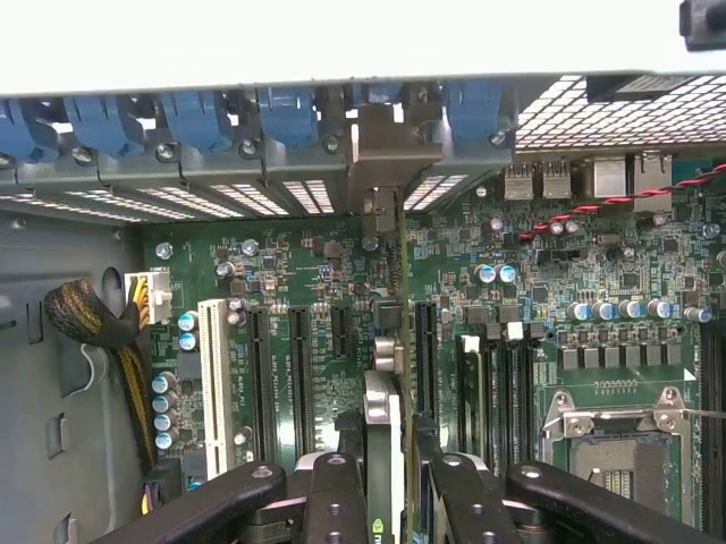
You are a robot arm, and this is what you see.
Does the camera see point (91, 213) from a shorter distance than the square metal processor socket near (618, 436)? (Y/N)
Y
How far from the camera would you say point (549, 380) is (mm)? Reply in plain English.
Measured from the camera, point (549, 380) is 223 mm away.
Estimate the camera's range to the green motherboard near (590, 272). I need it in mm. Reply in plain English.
The camera is separated from the green motherboard near (590, 272) by 222 mm.
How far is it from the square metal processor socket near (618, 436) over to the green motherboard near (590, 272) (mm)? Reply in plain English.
The segment joining the square metal processor socket near (618, 436) and the green motherboard near (590, 272) has a length of 84 mm.
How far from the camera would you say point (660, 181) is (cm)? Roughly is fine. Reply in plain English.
Seen from the camera, point (660, 181) lies at a depth of 19 cm.
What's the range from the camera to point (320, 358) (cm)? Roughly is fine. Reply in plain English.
The depth of point (320, 358) is 22 cm.
